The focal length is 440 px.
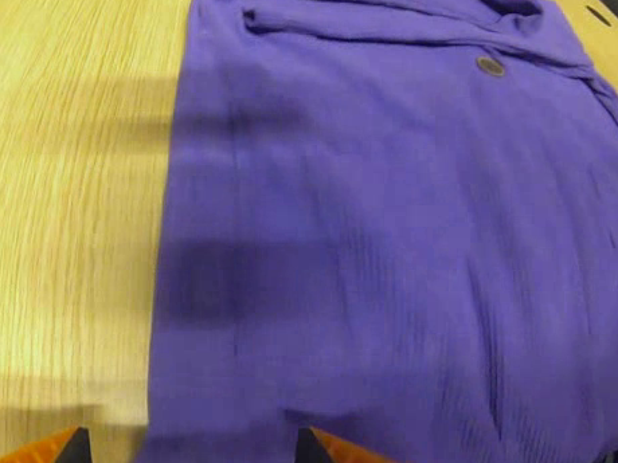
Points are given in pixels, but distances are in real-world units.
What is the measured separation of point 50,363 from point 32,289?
4.3 cm

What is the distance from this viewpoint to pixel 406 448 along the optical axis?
0.593ft

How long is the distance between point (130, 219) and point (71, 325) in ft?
0.22

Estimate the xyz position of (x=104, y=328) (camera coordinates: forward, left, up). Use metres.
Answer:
(0.178, 0.094, -0.051)

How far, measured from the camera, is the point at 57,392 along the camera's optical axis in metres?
0.16

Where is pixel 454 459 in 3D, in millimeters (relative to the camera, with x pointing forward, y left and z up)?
(182, -83, -125)

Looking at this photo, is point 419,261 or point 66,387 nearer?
point 66,387

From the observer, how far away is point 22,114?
0.704 ft

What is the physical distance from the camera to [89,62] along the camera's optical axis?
0.24 metres

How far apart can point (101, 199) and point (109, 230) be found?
2.1 centimetres

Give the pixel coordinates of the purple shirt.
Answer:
(406, 232)

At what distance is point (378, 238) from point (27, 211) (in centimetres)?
18.6

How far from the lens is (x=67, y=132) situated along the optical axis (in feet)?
0.71

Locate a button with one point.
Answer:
(489, 65)

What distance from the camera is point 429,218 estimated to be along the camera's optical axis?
0.24m

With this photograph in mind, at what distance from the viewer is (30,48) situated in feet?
0.79

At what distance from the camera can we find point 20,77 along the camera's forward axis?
0.23m

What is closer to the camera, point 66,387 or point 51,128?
point 66,387

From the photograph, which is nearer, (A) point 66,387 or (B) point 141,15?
(A) point 66,387
